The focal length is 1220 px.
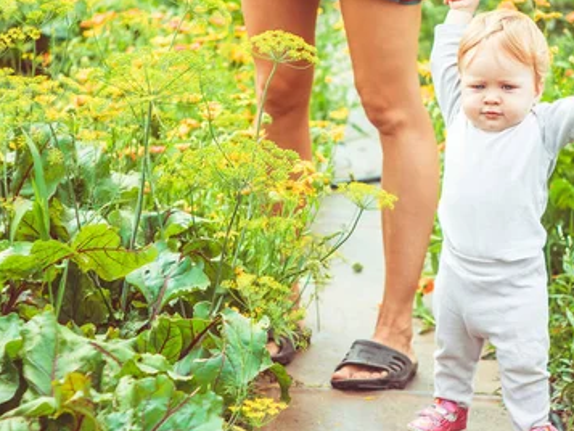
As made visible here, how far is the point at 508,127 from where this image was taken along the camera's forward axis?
2.93 meters

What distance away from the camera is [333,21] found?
6945mm

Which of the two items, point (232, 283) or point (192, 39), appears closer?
point (232, 283)

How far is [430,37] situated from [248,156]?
4.50 m

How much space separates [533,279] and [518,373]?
236mm

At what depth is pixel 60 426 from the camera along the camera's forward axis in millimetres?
2190

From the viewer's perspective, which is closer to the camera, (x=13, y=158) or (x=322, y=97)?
(x=13, y=158)

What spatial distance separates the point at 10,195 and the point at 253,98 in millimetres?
1512

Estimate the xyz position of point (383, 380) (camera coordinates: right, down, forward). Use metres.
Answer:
(0.27, 0.46, 3.38)

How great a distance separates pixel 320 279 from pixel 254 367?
89 centimetres

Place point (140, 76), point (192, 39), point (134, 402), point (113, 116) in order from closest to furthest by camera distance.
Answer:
point (134, 402) → point (140, 76) → point (113, 116) → point (192, 39)

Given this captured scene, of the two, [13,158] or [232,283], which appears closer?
[232,283]

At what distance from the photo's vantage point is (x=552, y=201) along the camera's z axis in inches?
159

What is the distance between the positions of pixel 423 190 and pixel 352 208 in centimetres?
165

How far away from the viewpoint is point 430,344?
382 cm

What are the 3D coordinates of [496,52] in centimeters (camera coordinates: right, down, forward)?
(49, -38, 284)

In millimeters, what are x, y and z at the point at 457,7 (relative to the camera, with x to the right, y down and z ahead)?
(433, -530, 3099)

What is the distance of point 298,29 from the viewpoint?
3.43 metres

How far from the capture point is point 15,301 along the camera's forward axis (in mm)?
2657

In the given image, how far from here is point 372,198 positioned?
9.59 ft

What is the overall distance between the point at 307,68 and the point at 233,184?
0.82 m

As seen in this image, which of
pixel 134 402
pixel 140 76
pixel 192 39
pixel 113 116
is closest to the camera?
pixel 134 402

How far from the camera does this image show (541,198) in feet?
9.67
